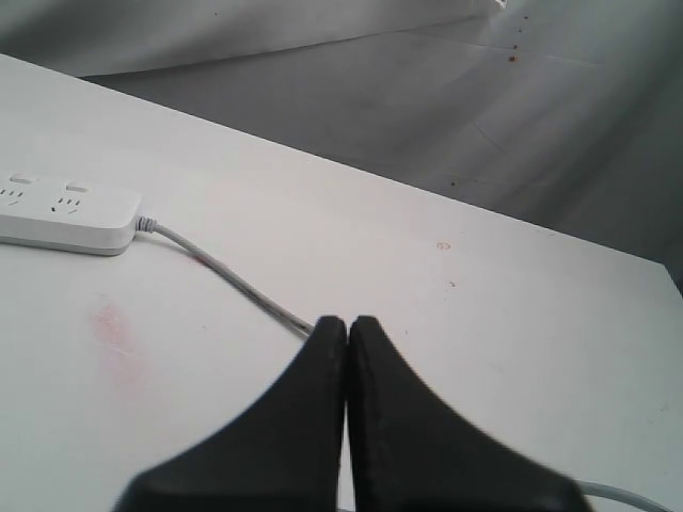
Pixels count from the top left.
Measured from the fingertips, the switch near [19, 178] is four hundred twenty-two millimetres away.
